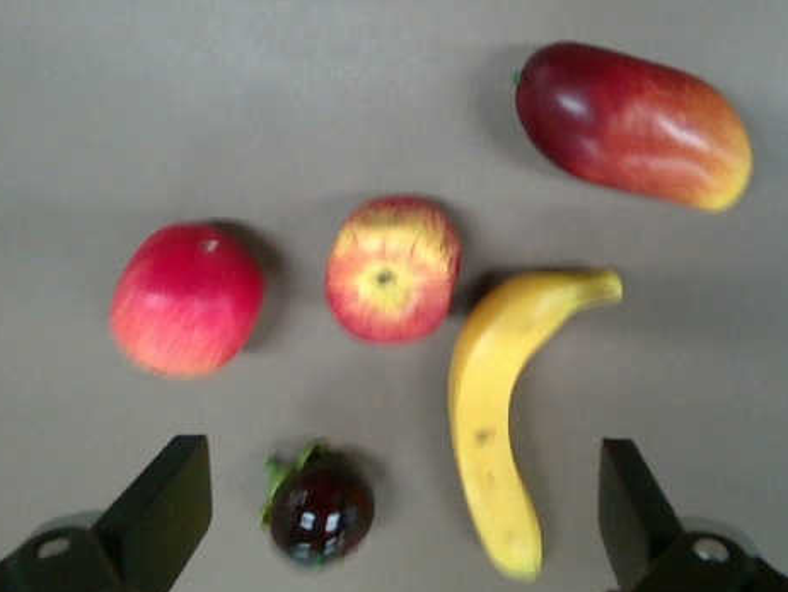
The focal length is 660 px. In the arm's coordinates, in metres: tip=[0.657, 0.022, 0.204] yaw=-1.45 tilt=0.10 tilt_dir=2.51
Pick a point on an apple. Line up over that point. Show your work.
Apple: pixel (393, 270)
Where the gripper would land: (447, 298)
Offset right in the picture ≈ -0.025 m
Offset up in the picture ≈ 0.016 m
Picture right, in the arm's axes = (cos(yaw), sin(yaw)) = (cos(-1.45), sin(-1.45)) = (0.121, -0.993)
Picture up, in the arm's axes = (-sin(yaw), cos(yaw)) = (0.993, 0.121)
Move = offset right · picture right + offset up · picture up = -0.025 · (0.121, -0.993) + 0.016 · (0.993, 0.121) = (0.013, 0.027) m
Goal = tip + move = (0.657, 0.022) + (0.013, 0.027) = (0.670, 0.049) m
Length of the move = √(0.013² + 0.027²) = 0.030 m
Lined up to begin with (within 0.02 m)? 0.030 ≥ 0.02, so no
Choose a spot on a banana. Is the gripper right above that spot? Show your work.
Banana: pixel (500, 412)
Where the gripper would land: (447, 298)
Offset right in the picture ≈ 0.025 m
Offset up in the picture ≈ -0.070 m
Picture right, in the arm's axes = (cos(yaw), sin(yaw)) = (cos(-1.45), sin(-1.45)) = (0.121, -0.993)
Picture up, in the arm's axes = (-sin(yaw), cos(yaw)) = (0.993, 0.121)
Move = offset right · picture right + offset up · picture up = 0.025 · (0.121, -0.993) + (-0.070) · (0.993, 0.121) = (-0.066, -0.033) m
Goal = tip + move = (0.657, 0.022) + (-0.066, -0.033) = (0.591, -0.011) m
Length of the move = √((-0.066)² + (-0.033)²) = 0.074 m
Lined up (within 0.02 m)? 0.074 ≥ 0.02, so no
